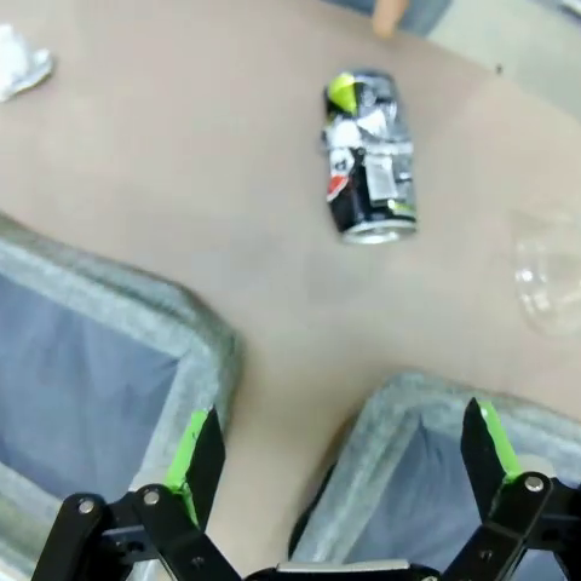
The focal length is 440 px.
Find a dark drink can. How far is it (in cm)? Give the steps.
Location: (366, 155)
Opposite edges: (329, 159), (412, 153)
Apparent span = sqrt((412 - 329)**2 + (159 - 153)**2) = 83 px
Actual span ~ 5.4 cm
Depth = focal length * actual span / apparent span = 440 * 5.4 / 83 = 28.6 cm
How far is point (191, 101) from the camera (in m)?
0.30
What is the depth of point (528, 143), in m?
0.31
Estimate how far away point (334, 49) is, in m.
0.31
